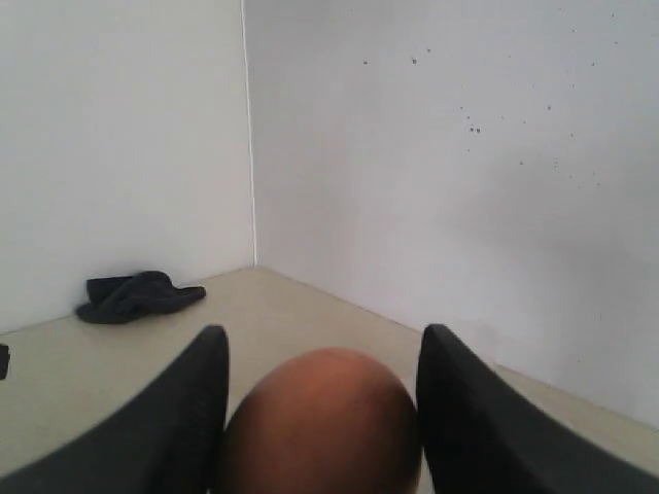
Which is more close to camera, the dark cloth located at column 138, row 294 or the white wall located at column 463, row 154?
The white wall.
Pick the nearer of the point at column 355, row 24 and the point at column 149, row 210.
The point at column 355, row 24.
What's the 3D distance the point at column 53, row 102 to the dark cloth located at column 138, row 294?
33 centimetres.
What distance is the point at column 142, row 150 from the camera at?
90 centimetres.
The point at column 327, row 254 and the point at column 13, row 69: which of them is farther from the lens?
The point at column 327, row 254.
